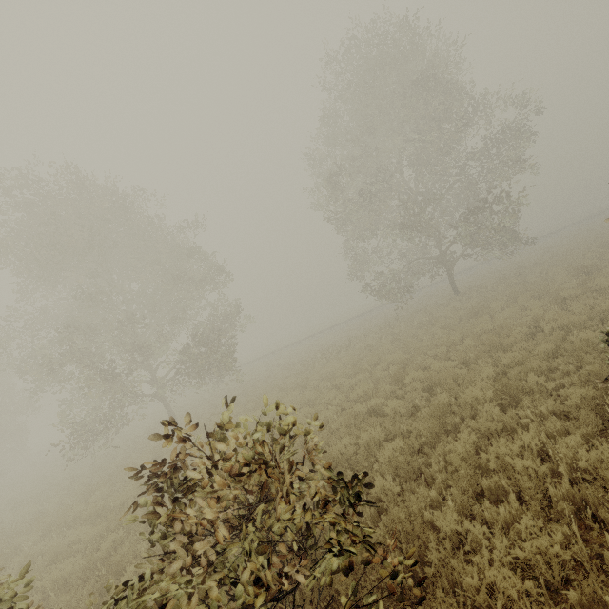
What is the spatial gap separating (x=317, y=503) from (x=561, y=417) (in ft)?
17.6

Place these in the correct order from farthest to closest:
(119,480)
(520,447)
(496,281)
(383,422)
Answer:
(496,281)
(119,480)
(383,422)
(520,447)

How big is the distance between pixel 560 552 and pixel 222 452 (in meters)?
3.70

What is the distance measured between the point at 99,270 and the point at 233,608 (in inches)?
929

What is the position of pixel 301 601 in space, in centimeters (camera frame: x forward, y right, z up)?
(420, -5, -410)

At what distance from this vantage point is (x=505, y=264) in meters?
29.3

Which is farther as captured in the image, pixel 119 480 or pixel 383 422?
pixel 119 480

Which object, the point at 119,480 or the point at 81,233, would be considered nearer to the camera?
the point at 119,480

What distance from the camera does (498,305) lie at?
551 inches

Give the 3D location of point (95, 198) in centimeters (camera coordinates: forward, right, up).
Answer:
(1722, -1181, 600)

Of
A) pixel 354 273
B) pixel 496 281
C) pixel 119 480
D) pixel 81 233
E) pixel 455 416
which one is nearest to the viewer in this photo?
pixel 455 416

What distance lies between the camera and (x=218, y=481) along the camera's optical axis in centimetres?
262

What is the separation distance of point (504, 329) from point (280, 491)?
11.1m

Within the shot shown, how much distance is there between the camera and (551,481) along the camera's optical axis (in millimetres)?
4309

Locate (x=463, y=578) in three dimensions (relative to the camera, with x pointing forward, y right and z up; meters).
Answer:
(3.50, 1.83, -3.14)

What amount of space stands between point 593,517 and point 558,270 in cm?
1652

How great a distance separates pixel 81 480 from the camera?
14.9 metres

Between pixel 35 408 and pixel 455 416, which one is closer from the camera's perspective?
pixel 455 416

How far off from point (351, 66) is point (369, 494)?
21.6 metres

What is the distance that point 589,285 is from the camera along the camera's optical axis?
11469mm

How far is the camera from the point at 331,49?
59.7 feet

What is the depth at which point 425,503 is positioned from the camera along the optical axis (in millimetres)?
4820
